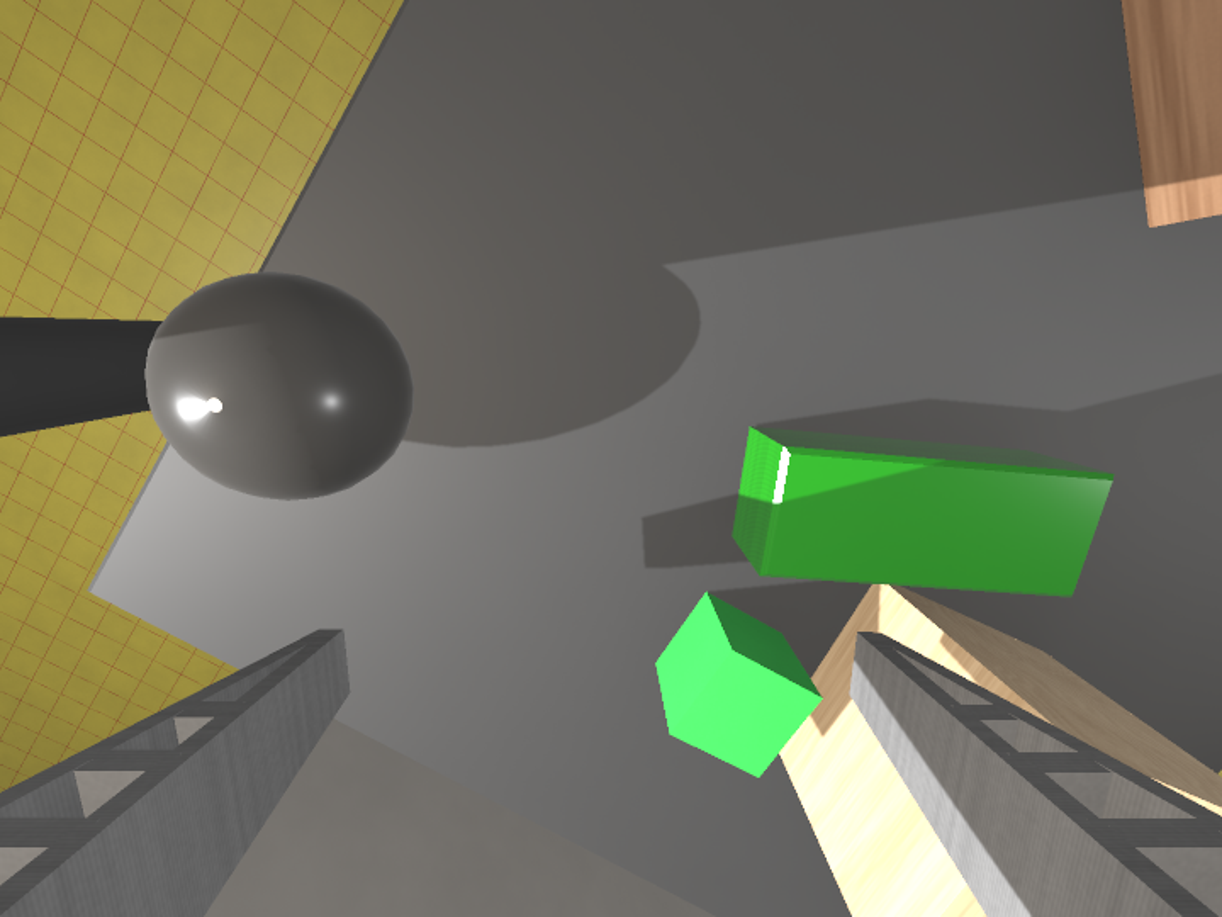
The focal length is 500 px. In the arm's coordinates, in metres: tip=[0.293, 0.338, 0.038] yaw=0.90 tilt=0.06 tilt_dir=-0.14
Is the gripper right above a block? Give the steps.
Block: at (734, 686)
Where the gripper would land: (598, 570)
Offset right in the picture ≈ 0.031 m
Offset up in the picture ≈ -0.016 m
Picture right, in the arm's axes = (cos(yaw), sin(yaw)) = (cos(0.90), sin(0.90)) = (0.622, 0.783)
Picture up, in the arm's axes = (-sin(yaw), cos(yaw)) = (-0.783, 0.622)
Move = offset right · picture right + offset up · picture up = 0.031 · (0.622, 0.783) + (-0.016) · (-0.783, 0.622) = (0.032, 0.014) m
Goal = tip + move = (0.293, 0.338) + (0.032, 0.014) = (0.325, 0.352) m
Length of the move = √(0.032² + 0.014²) = 0.035 m
Lined up (within 0.02 m)? 0.035 ≥ 0.02, so no
